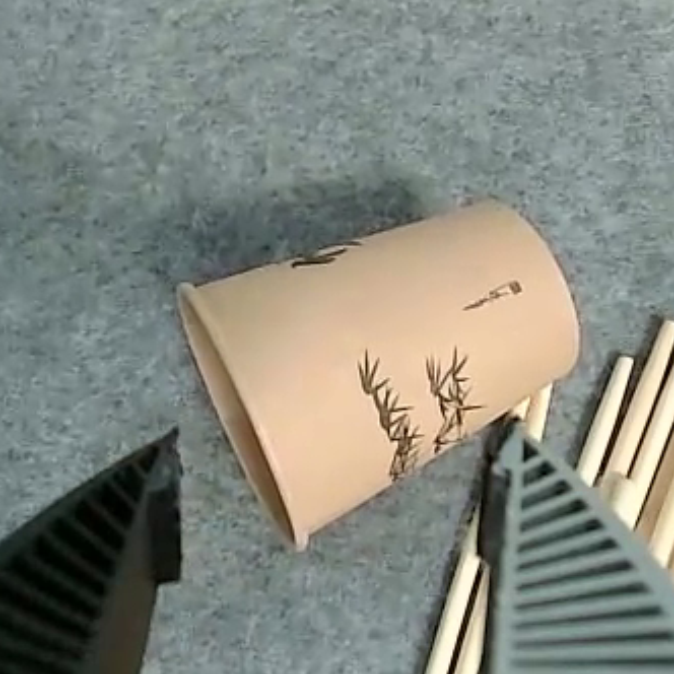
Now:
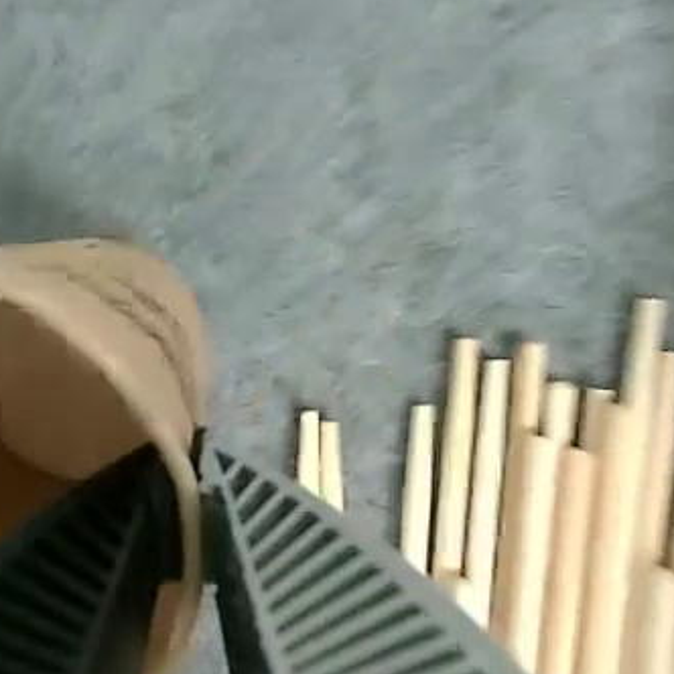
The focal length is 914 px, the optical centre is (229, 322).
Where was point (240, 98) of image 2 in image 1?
[546, 121]
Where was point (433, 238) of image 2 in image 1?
[663, 251]
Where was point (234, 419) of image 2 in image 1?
hidden
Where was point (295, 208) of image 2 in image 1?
[566, 202]
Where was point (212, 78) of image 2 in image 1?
[529, 102]
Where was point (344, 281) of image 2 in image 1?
[588, 260]
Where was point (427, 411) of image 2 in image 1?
[628, 362]
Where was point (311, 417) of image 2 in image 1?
hidden
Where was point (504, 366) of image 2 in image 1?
out of view
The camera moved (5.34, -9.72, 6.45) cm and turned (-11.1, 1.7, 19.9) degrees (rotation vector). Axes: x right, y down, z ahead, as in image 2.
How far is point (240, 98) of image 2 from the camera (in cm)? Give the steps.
Same point in image 1: (546, 121)
Lens distortion: small
Corrected for the turn = (546, 121) rotated by (11.1, -1.7, -19.9) degrees = (415, -170)
Shift in y = -170 - 98 = -268 px
Pixels from centre = -170 - 322 = -492 px
Depth = (focal length × move down - pixels from centre × move ahead) / shift = (914 × (-9.72) - (-492) × 6.45) / (-268) = (-8884.08 - (-3173.4)) / (-268) = -5710.68 / (-268) = 21.3 cm
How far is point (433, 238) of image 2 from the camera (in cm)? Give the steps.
Same point in image 1: (663, 251)
Lens distortion: small
Corrected for the turn = (663, 251) rotated by (11.1, -1.7, -19.9) degrees = (569, -73)
Shift in y = -73 - 238 = -311 px
Pixels from centre = -73 - 322 = -395 px
Depth = (focal length × move down - pixels from centre × move ahead) / shift = (914 × (-9.72) - (-395) × 6.45) / (-311) = (-8884.08 - (-2547.75)) / (-311) = -6336.33 / (-311) = 20.4 cm
